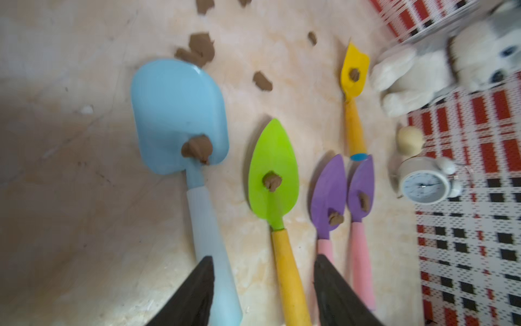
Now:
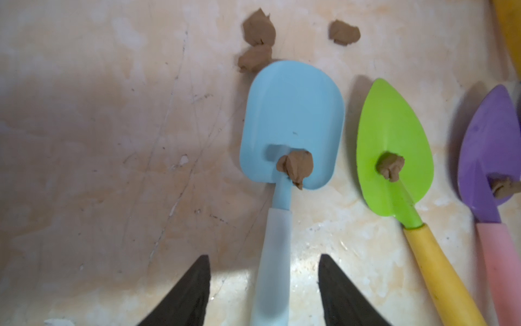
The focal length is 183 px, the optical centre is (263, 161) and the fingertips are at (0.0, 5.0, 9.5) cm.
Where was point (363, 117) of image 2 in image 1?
[260, 140]
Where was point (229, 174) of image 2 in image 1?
[134, 141]
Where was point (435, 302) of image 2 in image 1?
[280, 291]
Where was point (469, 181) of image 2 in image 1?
[318, 209]
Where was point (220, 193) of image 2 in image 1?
[117, 155]
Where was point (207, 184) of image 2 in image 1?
[106, 142]
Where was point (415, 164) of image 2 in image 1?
[288, 186]
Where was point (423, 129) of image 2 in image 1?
[297, 165]
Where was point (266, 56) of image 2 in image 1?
[200, 64]
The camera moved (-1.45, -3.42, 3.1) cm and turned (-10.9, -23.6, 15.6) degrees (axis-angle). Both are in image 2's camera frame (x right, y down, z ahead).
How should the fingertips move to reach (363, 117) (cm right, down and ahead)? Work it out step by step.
In image 1: (260, 140)
Lens distortion: small
Without the rotation = (260, 140) rotated by (10.9, 23.6, -15.6) degrees = (328, 91)
Shift in x = 328 - 363 = -35 px
Pixels from centre = 328 - 263 = 65 px
Depth = (focal length × move right - pixels from centre × move ahead) / shift = (183 × (-1.45) - 65 × 3.1) / (-35) = (-265.35 - 201.5) / (-35) = -466.85 / (-35) = 13.3 cm
Right of the camera ≈ 7.3 cm
Down from the camera ≈ -3.0 cm
From the fingertips = (right, down, depth) - fingertips = (7.3, -3.0, 13.3) - (0.0, 5.0, 9.5) = (7.3, -8.0, 3.8) cm
Between the fingers? no
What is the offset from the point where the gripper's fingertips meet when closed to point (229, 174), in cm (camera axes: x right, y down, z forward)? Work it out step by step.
In image 1: (134, 141)
Lens distortion: small
Without the rotation = (134, 141) rotated by (10.9, 23.6, -15.6) degrees = (219, 133)
Shift in y = 133 - 174 = -41 px
Pixels from centre = 133 - 161 = -28 px
Depth = (focal length × move down - pixels from centre × move ahead) / shift = (183 × (-3.42) - (-28) × 3.1) / (-41) = (-625.86 - (-86.8)) / (-41) = -539.06 / (-41) = 13.1 cm
Right of the camera = (x - centre x) × depth / focal length = (229 - 263) × 13.1 / 183 = -2.4 cm
Down from the camera = (y - centre y) × depth / focal length = (174 - 161) × 13.1 / 183 = 0.9 cm
From the fingertips = (right, down, depth) - fingertips = (-2.4, 0.9, 13.1) - (0.0, 5.0, 9.5) = (-2.4, -4.1, 3.6) cm
Between the fingers? no
